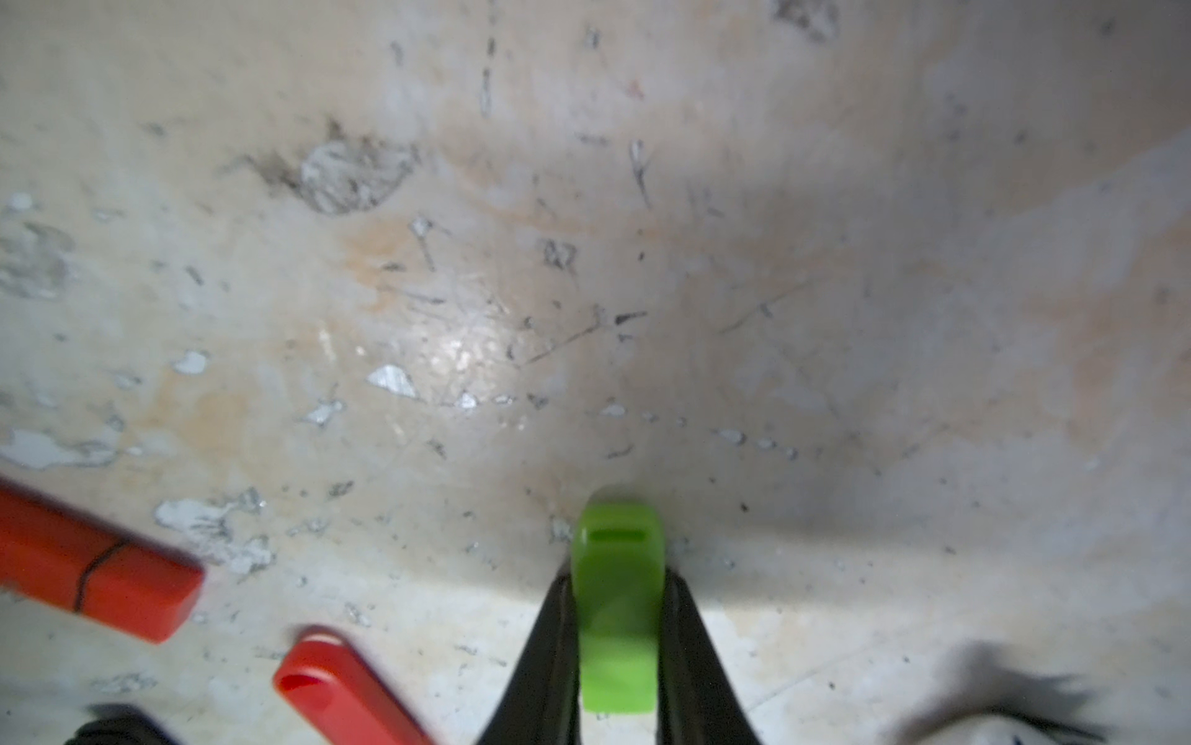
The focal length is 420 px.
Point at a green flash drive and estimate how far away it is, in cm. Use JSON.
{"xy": [619, 548], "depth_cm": 7.6}
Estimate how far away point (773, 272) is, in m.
0.064
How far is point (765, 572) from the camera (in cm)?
8.9
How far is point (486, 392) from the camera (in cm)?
7.3
